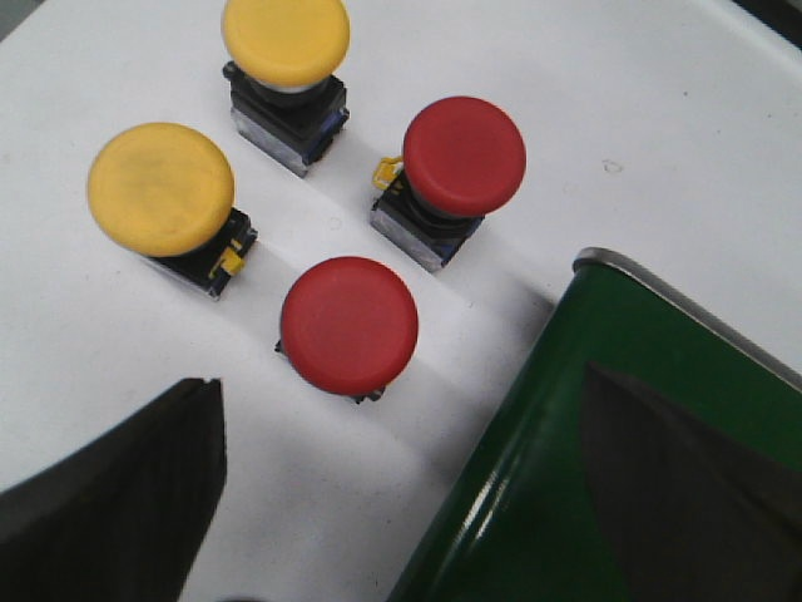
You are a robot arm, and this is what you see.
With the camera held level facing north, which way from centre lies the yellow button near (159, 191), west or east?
west

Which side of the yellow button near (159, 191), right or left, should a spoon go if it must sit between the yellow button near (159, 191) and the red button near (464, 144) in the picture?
right

